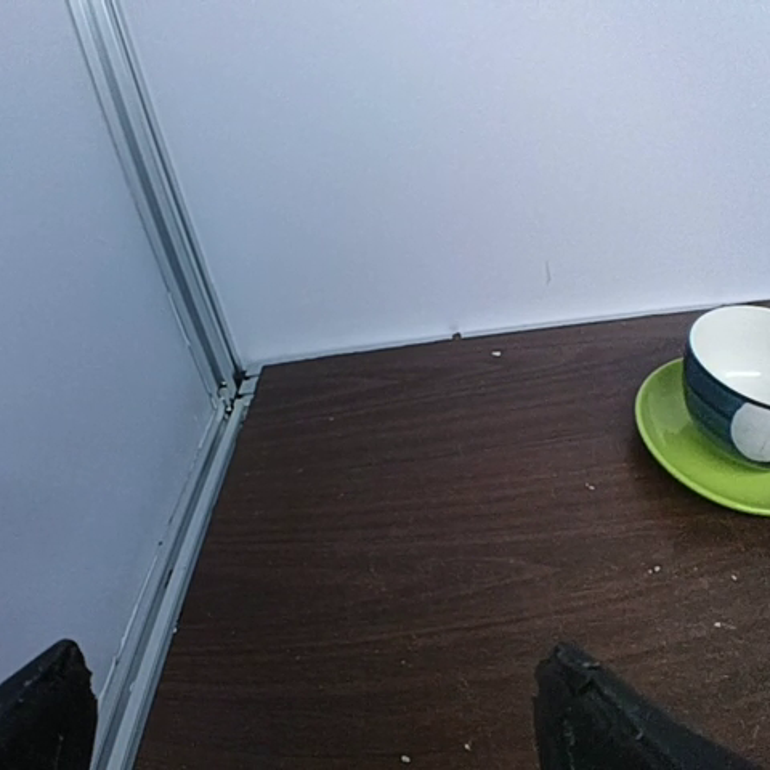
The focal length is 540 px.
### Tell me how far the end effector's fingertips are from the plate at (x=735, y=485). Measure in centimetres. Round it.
28 centimetres

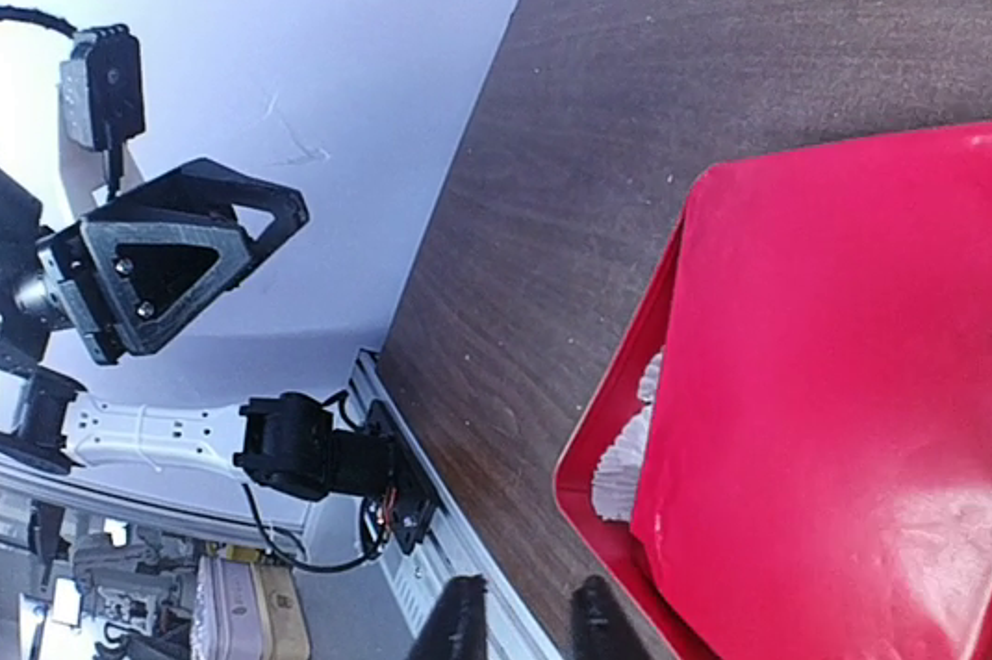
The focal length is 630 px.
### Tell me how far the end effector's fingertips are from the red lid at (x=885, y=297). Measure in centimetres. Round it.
13 centimetres

